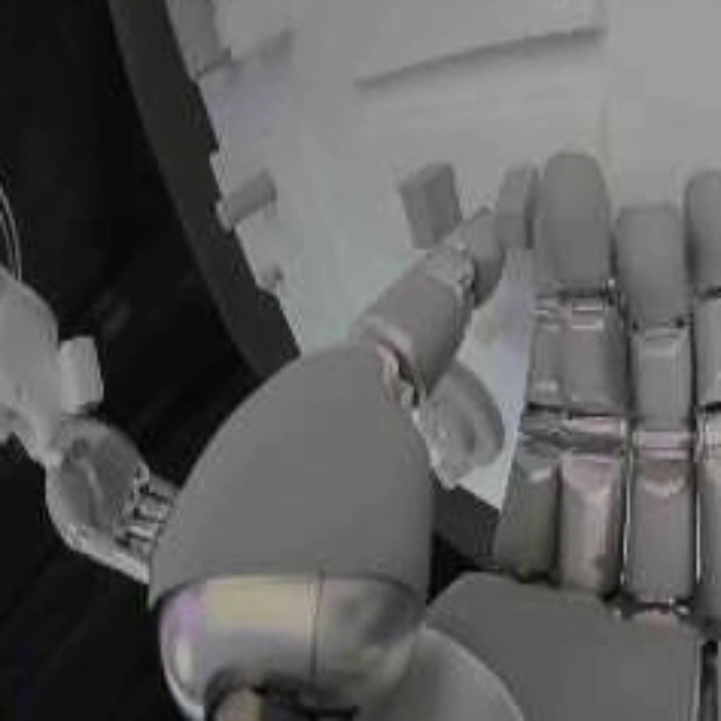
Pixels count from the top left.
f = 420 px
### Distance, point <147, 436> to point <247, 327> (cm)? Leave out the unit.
91.7

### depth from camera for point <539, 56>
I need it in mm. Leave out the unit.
100

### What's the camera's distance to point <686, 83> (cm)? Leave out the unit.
7.1

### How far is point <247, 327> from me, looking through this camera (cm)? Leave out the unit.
59.6

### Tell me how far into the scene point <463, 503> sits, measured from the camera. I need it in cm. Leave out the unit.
32.0

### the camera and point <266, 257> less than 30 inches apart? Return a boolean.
true

